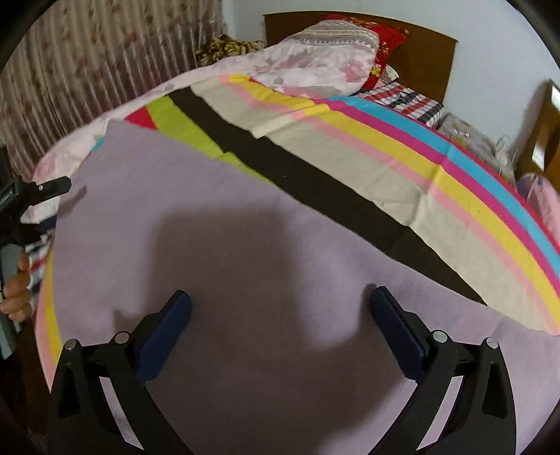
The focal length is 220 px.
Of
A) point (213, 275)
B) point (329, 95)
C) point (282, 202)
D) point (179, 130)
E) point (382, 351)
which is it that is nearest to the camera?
point (382, 351)

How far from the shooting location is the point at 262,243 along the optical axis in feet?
0.411

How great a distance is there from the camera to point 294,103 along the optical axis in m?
0.286

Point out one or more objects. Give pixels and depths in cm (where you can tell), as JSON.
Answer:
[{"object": "wooden headboard", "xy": [427, 58]}, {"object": "pink floral quilt", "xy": [308, 67], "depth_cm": 77.4}, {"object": "red pillow", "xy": [388, 42]}, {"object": "curtain", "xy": [88, 63]}, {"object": "lilac pants", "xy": [210, 216], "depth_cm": 14.0}]

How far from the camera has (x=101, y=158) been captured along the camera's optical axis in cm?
19.6

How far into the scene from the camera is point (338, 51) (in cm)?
70.5

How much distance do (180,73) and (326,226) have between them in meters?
2.094

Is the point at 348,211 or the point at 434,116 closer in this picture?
the point at 348,211

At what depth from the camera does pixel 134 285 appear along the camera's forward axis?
0.388 ft

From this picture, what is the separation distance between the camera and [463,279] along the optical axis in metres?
0.119

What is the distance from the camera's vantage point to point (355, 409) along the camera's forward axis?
0.074m

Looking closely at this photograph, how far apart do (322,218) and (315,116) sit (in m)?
0.191

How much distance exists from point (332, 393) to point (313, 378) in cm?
1.3

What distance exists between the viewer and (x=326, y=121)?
249 mm

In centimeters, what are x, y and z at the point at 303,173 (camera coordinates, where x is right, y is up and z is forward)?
(2.0, 5.1, 18.4)

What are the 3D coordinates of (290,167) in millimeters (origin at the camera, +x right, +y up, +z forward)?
(9, 59, 190)

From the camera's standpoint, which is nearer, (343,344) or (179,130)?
(343,344)

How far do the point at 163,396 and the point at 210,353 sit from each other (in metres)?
0.041
